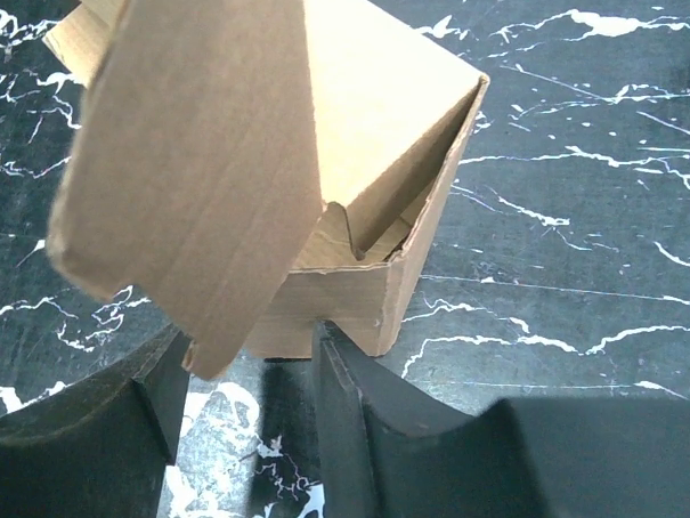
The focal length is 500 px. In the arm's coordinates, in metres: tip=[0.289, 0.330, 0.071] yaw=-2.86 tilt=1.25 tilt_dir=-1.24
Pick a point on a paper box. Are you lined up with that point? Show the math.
Paper box: pixel (278, 119)
Going straight down, the gripper lands at: (265, 351)
Gap right in the image: about 0.021 m
Gap up in the image: about 0.008 m
Image right, in the arm's axes = (cos(yaw), sin(yaw)) = (cos(-2.86), sin(-2.86)) = (-0.961, -0.278)
Image up, in the arm's axes = (-sin(yaw), cos(yaw)) = (0.278, -0.961)
Move = gap right * image right + gap up * image up = 0.021 * (-0.961, -0.278) + 0.008 * (0.278, -0.961) = (-0.018, -0.014) m
New position = tip + move = (0.289, 0.330) + (-0.018, -0.014) = (0.271, 0.316) m
Length of the move = sqrt((-0.018)^2 + (-0.014)^2) = 0.023 m
Lined up (within 0.02 m)? 0.023 >= 0.02, so no
